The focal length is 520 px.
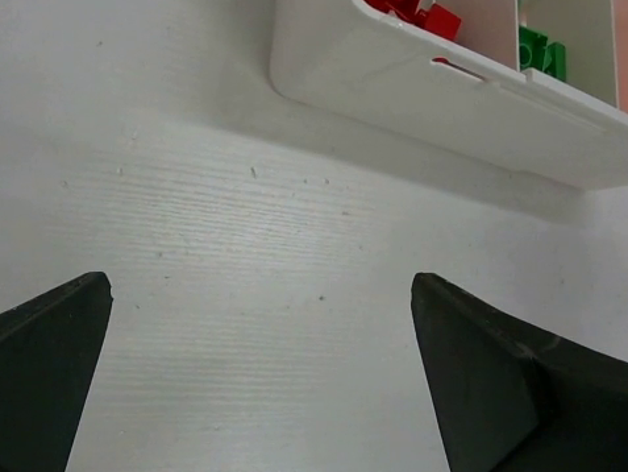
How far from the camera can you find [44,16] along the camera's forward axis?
0.22 metres

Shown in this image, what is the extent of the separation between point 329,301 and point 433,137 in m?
0.12

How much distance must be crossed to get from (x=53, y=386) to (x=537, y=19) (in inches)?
15.09

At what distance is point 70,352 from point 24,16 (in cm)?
16.6

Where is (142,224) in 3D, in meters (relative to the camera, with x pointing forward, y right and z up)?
(0.225, -0.076, 0.005)

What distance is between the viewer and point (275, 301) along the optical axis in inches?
9.95

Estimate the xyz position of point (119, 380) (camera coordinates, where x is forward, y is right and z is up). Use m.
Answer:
(0.211, -0.081, -0.060)

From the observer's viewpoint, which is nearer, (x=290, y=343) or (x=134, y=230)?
(x=134, y=230)

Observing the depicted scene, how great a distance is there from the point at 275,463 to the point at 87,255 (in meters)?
0.13

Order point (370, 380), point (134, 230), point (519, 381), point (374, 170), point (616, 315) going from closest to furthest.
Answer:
point (519, 381) < point (134, 230) < point (370, 380) < point (374, 170) < point (616, 315)

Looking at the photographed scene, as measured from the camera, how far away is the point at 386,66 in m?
0.23

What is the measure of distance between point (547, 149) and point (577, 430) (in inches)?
10.51

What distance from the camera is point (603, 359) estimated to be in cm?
8.9

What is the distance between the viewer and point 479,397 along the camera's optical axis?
0.10 metres

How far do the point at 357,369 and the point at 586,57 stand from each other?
9.52 inches

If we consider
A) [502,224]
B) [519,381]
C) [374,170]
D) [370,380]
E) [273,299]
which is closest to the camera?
[519,381]

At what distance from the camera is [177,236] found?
23.3 cm

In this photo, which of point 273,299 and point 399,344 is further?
point 399,344

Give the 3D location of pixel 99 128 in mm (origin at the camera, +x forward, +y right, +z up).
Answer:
(222, -95, 47)

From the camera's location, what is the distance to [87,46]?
224 mm

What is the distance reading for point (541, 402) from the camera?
0.265 feet

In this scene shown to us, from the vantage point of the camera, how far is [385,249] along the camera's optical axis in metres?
0.29

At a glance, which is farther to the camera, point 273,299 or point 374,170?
point 374,170
